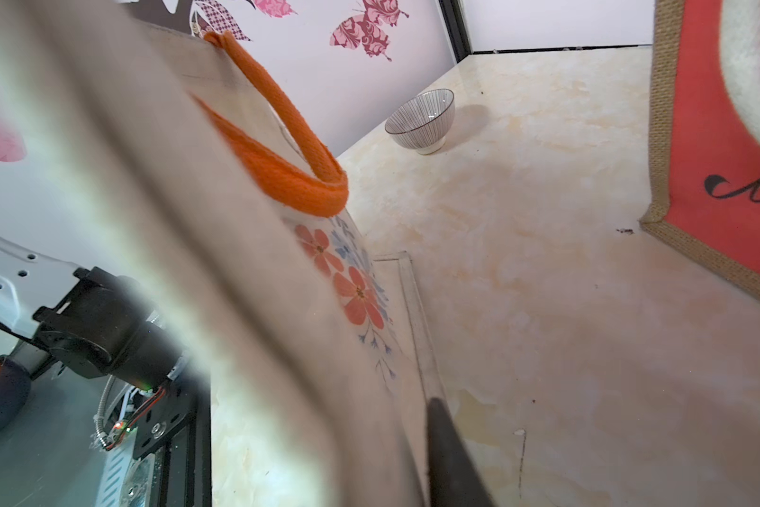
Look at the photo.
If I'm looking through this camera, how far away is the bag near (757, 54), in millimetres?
130
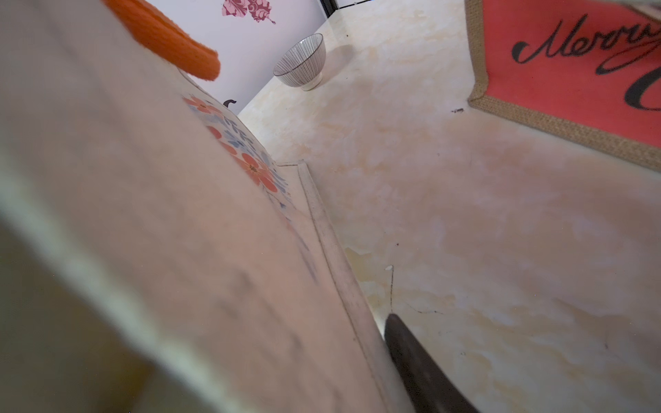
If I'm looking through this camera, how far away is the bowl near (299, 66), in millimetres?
413
